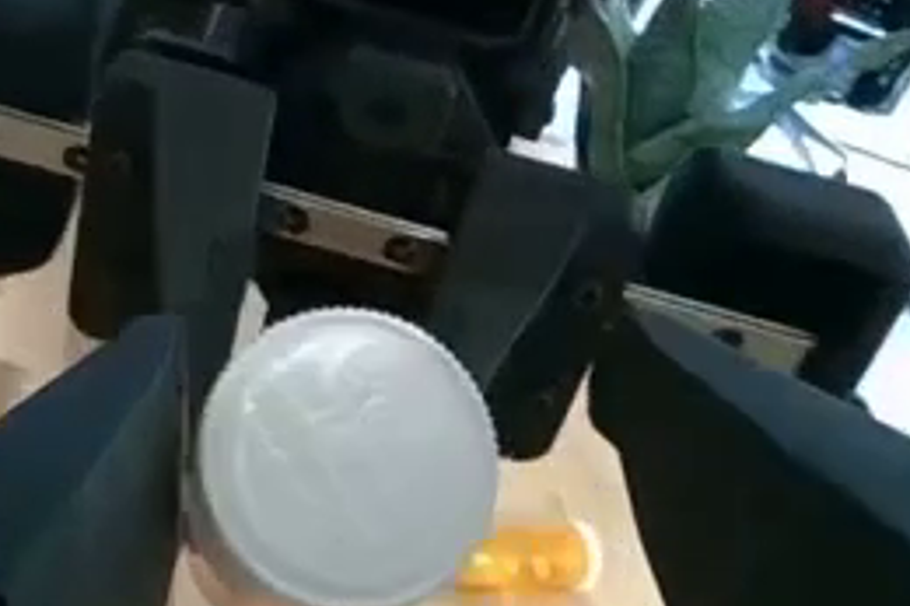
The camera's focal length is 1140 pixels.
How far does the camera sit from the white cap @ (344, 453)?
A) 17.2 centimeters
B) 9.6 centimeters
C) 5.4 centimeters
B

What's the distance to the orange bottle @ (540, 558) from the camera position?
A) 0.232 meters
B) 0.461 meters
B

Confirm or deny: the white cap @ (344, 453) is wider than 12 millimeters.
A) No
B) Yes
B

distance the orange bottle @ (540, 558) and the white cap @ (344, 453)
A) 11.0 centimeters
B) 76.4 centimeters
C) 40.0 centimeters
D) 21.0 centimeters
C

